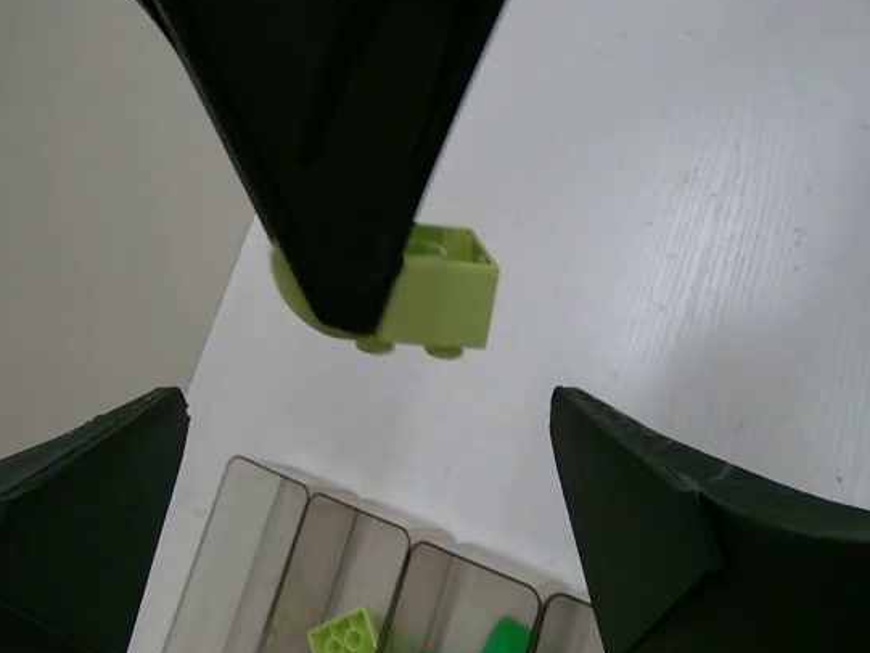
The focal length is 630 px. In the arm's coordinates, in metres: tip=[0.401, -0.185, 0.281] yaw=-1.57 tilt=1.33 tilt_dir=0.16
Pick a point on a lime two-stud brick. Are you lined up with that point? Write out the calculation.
Lime two-stud brick: at (344, 642)
Going straight down, the gripper lands at: (624, 511)
Offset right in the picture ≈ -0.173 m
Offset up in the picture ≈ -0.071 m
Picture right, in the arm's axes = (cos(yaw), sin(yaw)) = (cos(-1.57), sin(-1.57)) = (0.001, -1.000)
Picture up, in the arm's axes = (-sin(yaw), cos(yaw)) = (1.000, 0.001)
Move = offset right * picture right + offset up * picture up = -0.173 * (0.001, -1.000) + (-0.071) * (1.000, 0.001) = (-0.071, 0.173) m
New position = tip + move = (0.401, -0.185) + (-0.071, 0.173) = (0.330, -0.012) m
Distance to move = sqrt((-0.071)^2 + 0.173^2) = 0.187 m
Lined up (within 0.02 m)? 0.187 >= 0.02, so no
